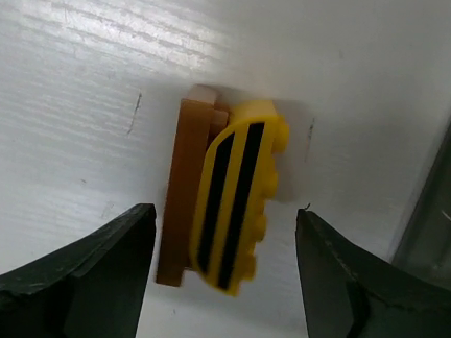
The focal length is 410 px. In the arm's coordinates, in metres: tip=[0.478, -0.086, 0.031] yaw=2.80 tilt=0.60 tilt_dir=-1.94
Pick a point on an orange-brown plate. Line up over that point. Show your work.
Orange-brown plate: at (182, 192)
Spot straight below the gripper: (222, 216)
Gap right in the picture ≈ -0.011 m
Gap up in the picture ≈ 0.016 m
Picture right, in the arm's axes = (cos(yaw), sin(yaw)) = (cos(2.80), sin(2.80)) = (-0.942, 0.335)
Picture up, in the arm's axes = (-sin(yaw), cos(yaw)) = (-0.335, -0.942)
Move = gap right * picture right + gap up * picture up = -0.011 * (-0.942, 0.335) + 0.016 * (-0.335, -0.942) = (0.005, -0.019) m
Goal = tip + move = (0.478, -0.086) + (0.005, -0.019) = (0.483, -0.105) m
Length of the move = sqrt(0.005^2 + (-0.019)^2) = 0.01965 m
Lined up before moving (within 0.02 m)? 0.01965 < 0.02, so yes
